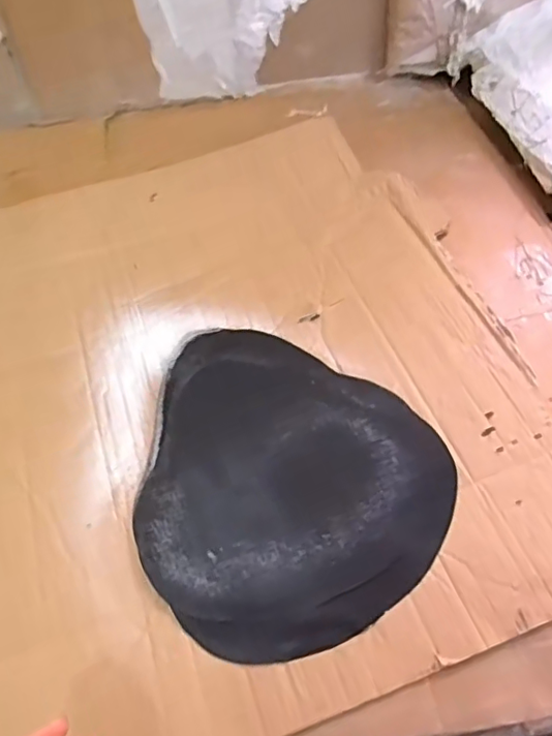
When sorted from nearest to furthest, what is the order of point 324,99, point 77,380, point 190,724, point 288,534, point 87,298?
point 190,724 < point 288,534 < point 77,380 < point 87,298 < point 324,99

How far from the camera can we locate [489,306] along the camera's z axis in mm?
800

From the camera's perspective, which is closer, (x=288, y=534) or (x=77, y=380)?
(x=288, y=534)

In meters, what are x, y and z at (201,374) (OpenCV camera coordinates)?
(-0.096, 0.009, 0.752)

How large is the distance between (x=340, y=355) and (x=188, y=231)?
0.340 m

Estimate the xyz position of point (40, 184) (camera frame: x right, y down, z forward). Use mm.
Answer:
(-431, -336, 1077)

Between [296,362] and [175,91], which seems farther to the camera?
[175,91]

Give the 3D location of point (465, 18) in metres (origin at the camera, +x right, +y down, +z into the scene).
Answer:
(0.367, -0.676, 1.137)

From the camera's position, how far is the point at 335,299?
2.751ft

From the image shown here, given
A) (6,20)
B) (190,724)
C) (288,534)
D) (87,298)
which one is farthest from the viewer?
(6,20)

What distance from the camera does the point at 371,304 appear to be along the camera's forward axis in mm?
826

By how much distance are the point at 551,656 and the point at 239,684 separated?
0.300 meters

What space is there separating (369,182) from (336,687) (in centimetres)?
73.8

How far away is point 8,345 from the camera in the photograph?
2.697 ft

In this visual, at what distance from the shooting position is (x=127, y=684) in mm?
568

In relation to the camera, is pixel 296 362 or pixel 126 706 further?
pixel 296 362

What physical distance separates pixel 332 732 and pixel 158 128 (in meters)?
1.064

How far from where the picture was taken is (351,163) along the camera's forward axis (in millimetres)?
996

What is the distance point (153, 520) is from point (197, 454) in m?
0.091

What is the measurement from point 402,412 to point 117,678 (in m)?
0.419

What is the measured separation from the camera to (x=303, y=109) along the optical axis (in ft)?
3.936

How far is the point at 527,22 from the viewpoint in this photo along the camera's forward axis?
3.619ft

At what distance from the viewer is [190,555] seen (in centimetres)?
63.2
